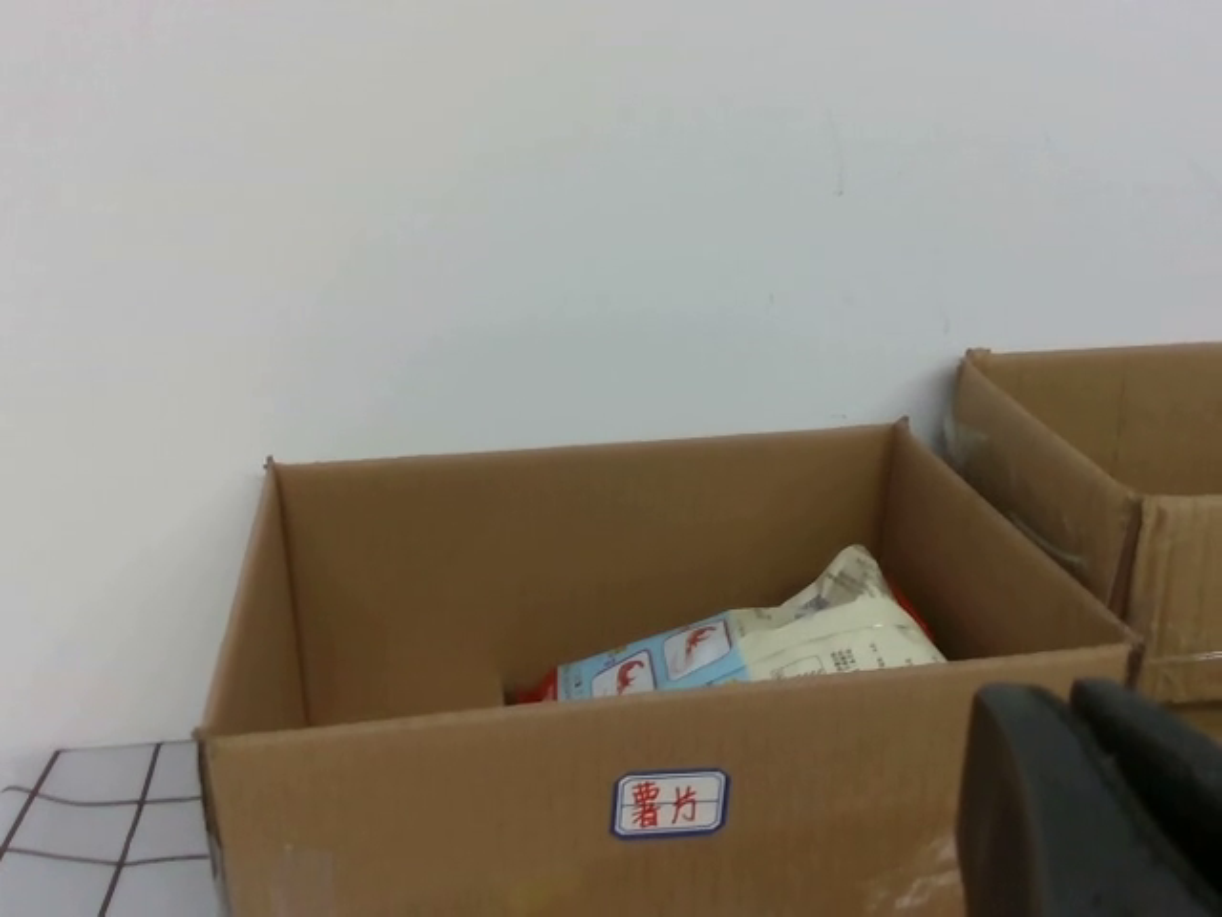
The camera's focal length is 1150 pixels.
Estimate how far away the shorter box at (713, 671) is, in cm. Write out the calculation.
Actual size ~ 30.1 cm
Endpoints: (218, 671), (1125, 671)
Size in pixels = 1125 - 218 = 907 px
Depth = focal length * actual size / size in pixels = 1150 * 30.1 / 907 = 38.2 cm
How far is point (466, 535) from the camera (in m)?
0.551
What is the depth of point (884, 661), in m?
0.455
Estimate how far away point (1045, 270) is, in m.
0.568
